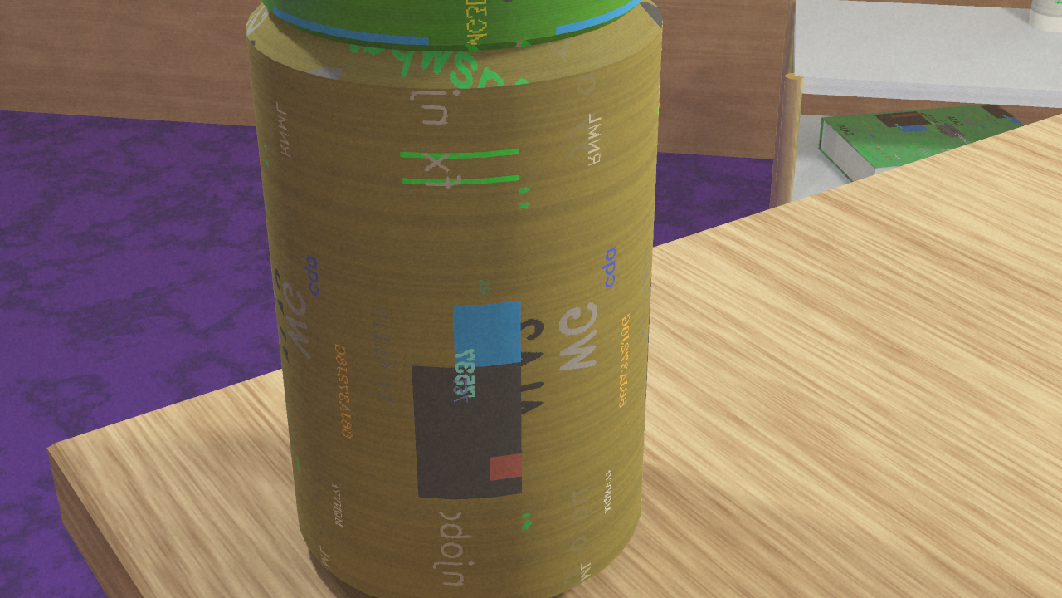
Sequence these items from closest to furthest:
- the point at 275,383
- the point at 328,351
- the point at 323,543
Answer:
the point at 328,351 < the point at 323,543 < the point at 275,383

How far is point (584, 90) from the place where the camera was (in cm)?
25.7

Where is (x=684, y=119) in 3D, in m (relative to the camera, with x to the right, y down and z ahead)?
(0.315, -0.368, 2.815)

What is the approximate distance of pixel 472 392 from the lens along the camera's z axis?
279mm

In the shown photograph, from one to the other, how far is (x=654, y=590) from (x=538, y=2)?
0.145 metres

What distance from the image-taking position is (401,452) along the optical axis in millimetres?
288

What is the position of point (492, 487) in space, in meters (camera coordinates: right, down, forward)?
(-0.008, 0.040, 0.291)

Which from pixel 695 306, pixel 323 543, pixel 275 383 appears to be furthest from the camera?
pixel 695 306

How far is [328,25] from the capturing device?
25.2 cm

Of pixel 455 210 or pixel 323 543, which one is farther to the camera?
pixel 323 543

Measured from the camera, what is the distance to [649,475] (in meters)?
0.362

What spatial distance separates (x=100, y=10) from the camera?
292.4 cm

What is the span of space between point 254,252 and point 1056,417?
217.8 centimetres

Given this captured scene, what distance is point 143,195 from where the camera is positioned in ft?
8.785

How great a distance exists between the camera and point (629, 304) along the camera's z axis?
29.2 cm

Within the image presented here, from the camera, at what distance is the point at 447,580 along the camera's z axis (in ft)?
0.994

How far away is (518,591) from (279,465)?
90 millimetres

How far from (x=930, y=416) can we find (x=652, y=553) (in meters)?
0.102

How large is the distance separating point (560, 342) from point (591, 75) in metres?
0.056

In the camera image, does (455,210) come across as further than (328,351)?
No

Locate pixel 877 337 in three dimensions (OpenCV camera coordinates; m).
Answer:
(0.107, 0.012, 0.424)

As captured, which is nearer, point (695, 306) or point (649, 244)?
point (649, 244)

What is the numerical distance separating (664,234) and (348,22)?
2.287 m
